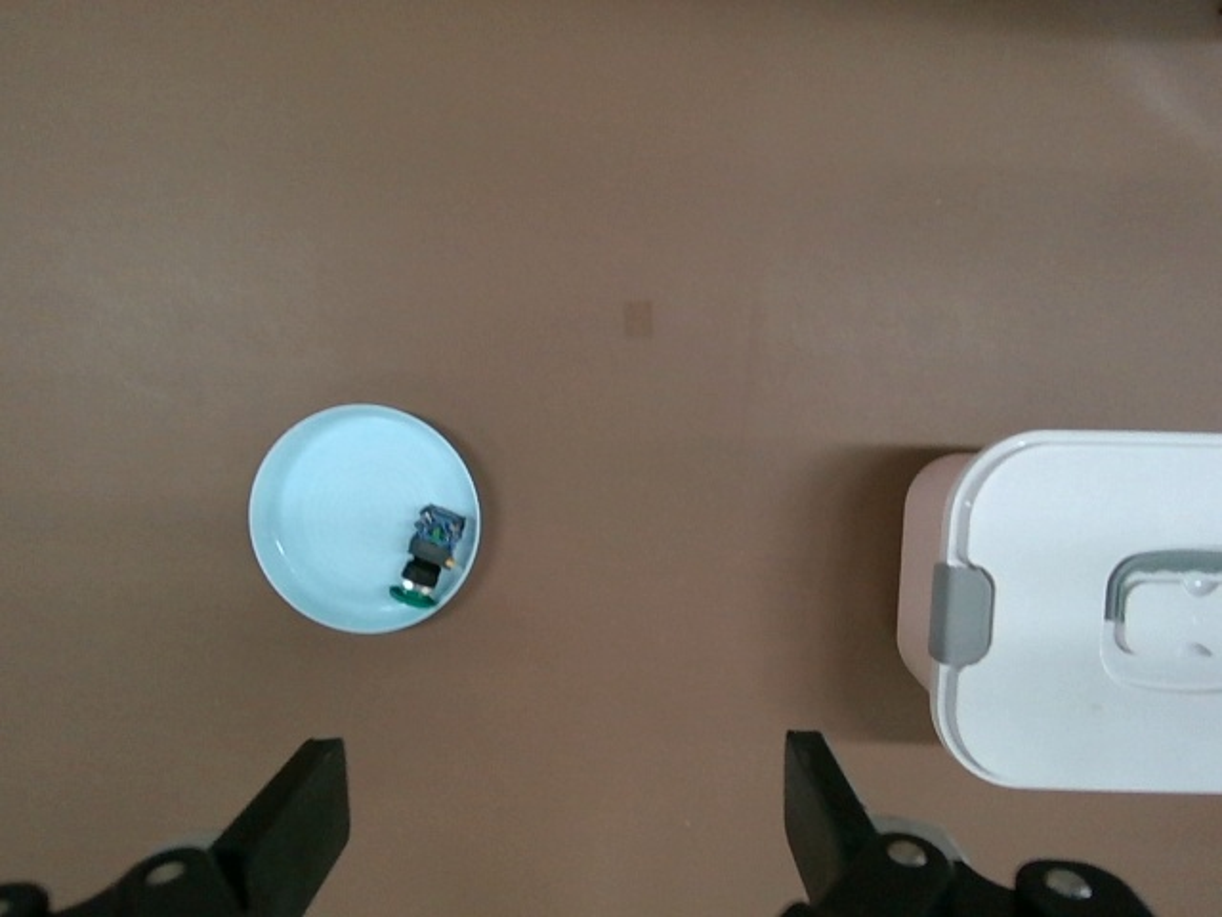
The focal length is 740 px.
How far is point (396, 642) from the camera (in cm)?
62.1
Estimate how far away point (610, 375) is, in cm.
60.6
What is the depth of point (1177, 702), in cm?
47.6
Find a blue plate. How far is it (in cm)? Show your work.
Location: (316, 554)
Edge pixels: (249, 519), (482, 519)
Size in pixels = 482 - 249 = 233 px
True size ≈ 18.8 cm
Depth = focal length * true size / size in pixels = 740 * 18.8 / 233 = 59.7 cm
